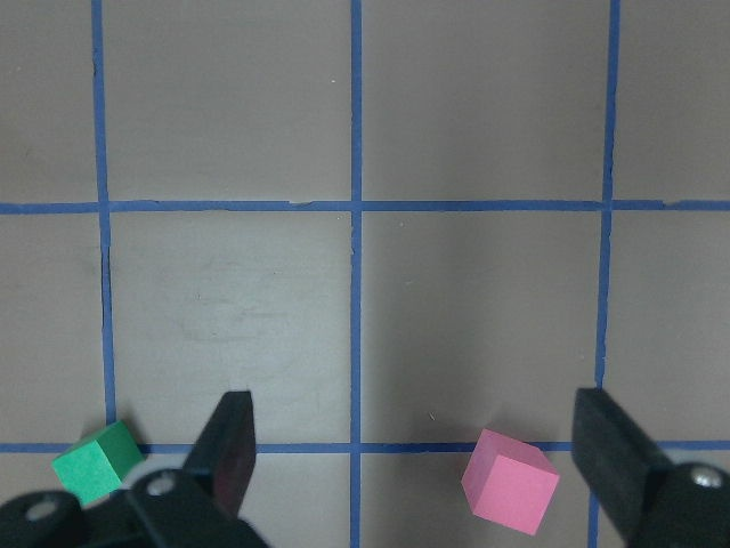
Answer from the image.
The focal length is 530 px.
For this image, determine the depth of the point at column 79, row 224.
A: 9 in
B: 20 in
C: 43 in

B

At what distance from the camera does the point at column 412, row 369 appear?
A: 11 in
B: 20 in

B

i need the depth for the point at column 695, row 426
A: 21 in
B: 10 in
C: 5 in
D: 3 in

A

In this picture, how far from the camera is the point at column 221, row 256?
A: 20 in
B: 13 in

A

What's the spatial distance between the point at column 79, row 224 and the point at column 695, row 426?
A: 25 in
B: 14 in

A

What distance is there between the point at column 221, row 256 and the point at column 262, row 126?
A: 9 in
B: 3 in
C: 5 in
D: 17 in

C

